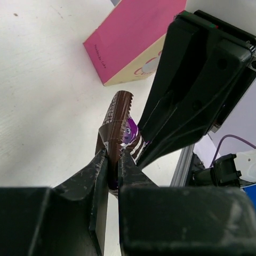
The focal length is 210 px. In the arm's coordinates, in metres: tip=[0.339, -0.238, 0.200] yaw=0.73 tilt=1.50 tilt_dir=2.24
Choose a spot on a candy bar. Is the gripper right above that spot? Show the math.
Candy bar: pixel (122, 125)
Spot straight below the gripper: (15, 201)
Error right in the image ≈ -0.012 m, after correcting for the viewing angle (in raw pixels, the point is right of the landing spot)
Error up in the image ≈ 0.008 m
Image right, in the arm's axes = (cos(yaw), sin(yaw)) = (cos(0.73), sin(0.73)) = (0.745, 0.667)
Image up, in the arm's axes = (-sin(yaw), cos(yaw)) = (-0.667, 0.745)
Move = error right · image right + error up · image up = -0.012 · (0.745, 0.667) + 0.008 · (-0.667, 0.745) = (-0.014, -0.002) m
New position = tip + move = (0.339, -0.238) + (-0.014, -0.002) = (0.325, -0.240) m
Distance to move = √((-0.014)² + (-0.002)²) = 0.014 m
Lined up (within 0.02 m)? 0.014 < 0.02, so yes
